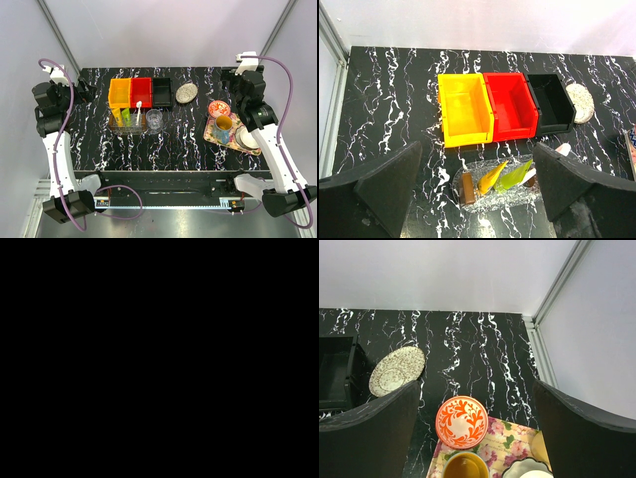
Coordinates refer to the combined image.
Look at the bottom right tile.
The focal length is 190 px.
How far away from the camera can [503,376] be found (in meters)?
0.577

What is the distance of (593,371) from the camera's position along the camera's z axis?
0.481 m

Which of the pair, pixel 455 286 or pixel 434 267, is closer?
pixel 434 267

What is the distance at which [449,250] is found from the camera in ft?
1.610

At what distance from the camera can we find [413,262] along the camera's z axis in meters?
0.509

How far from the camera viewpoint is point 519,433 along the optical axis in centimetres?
49.5

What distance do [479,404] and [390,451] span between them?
355 mm

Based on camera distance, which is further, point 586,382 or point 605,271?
point 586,382

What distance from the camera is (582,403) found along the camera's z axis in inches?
3.85

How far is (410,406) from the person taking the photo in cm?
12.7

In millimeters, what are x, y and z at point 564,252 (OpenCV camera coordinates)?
(232, -298, 525)

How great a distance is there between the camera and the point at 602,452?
0.222 ft

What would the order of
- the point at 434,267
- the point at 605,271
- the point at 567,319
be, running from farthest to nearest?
the point at 567,319
the point at 434,267
the point at 605,271

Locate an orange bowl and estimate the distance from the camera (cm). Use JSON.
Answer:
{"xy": [461, 421], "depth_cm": 46.5}

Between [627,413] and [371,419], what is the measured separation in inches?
18.75

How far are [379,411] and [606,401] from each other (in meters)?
0.497

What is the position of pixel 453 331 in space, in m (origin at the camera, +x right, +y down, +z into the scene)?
(-0.084, -0.095, 0.632)
